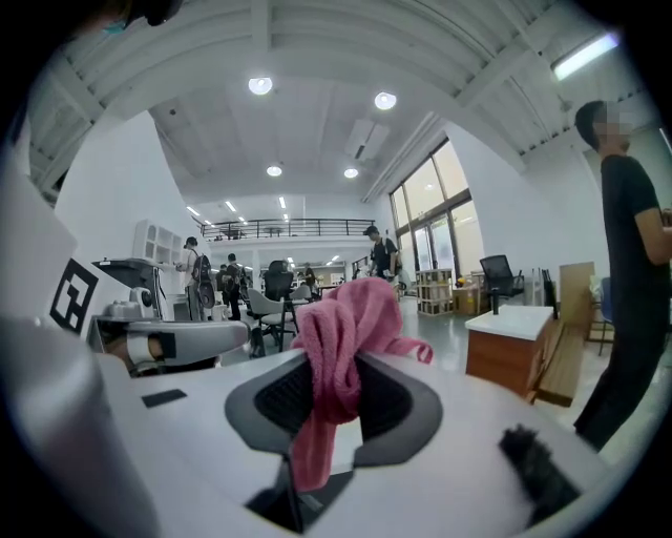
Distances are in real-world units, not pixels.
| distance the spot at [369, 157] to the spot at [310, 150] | 2.18 m |
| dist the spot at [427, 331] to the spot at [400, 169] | 5.16 m |
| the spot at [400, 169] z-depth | 4.67 m |
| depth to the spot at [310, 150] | 5.00 m |
